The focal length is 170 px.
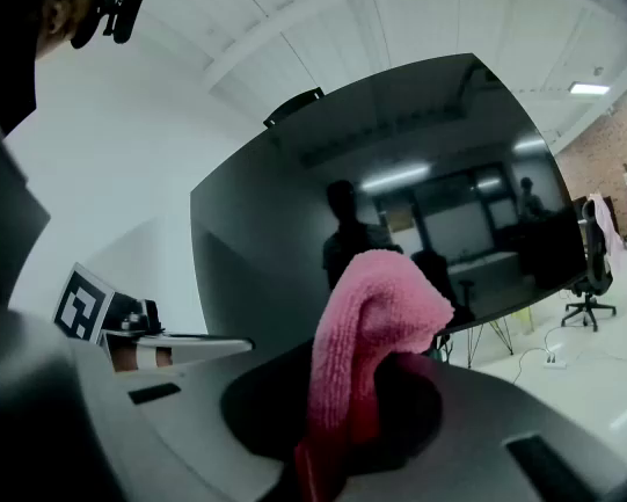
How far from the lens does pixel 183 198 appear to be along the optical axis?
0.87 metres

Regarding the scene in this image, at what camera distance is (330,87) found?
4.501 feet

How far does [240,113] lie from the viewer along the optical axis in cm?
139.4

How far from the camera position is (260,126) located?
5.389 ft

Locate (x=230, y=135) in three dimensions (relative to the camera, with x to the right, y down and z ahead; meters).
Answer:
(-0.716, -0.953, 1.255)

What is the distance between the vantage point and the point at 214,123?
3.674 feet

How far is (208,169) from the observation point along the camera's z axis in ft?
3.40

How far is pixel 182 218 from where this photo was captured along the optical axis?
850 millimetres

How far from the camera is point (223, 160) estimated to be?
1.16 metres

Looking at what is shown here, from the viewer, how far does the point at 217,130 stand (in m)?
1.13
